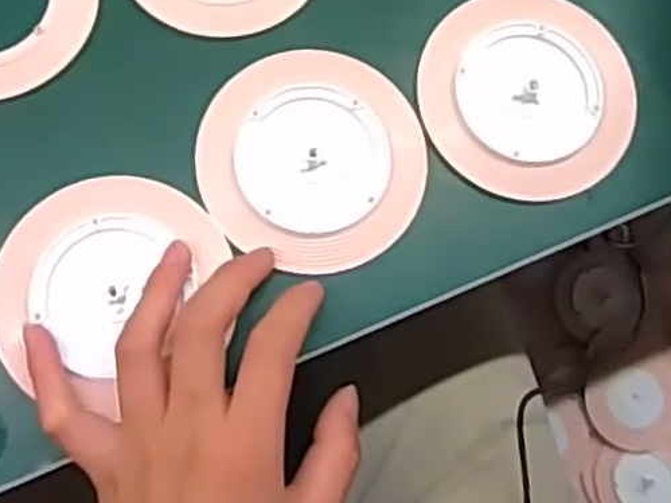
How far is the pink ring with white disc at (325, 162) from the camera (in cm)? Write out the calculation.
Endpoints: (194, 162), (429, 162)
Real size ≈ 10.5 cm
Apparent size = 429 − 194 = 235 px
Focal length ≈ 910 px
Depth = focal length × real size ÷ apparent size = 910 × 10.5 ÷ 235 = 40.7 cm
